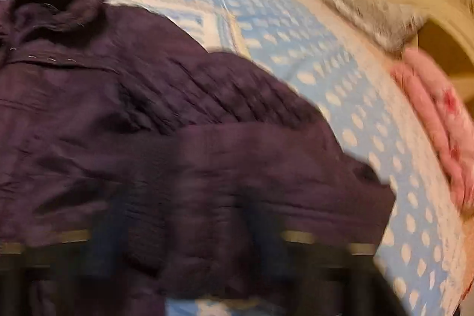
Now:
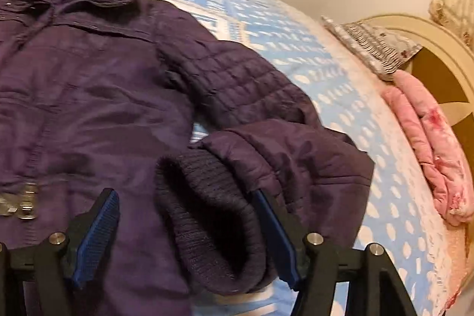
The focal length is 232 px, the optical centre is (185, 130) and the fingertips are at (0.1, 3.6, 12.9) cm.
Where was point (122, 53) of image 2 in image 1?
[81, 92]
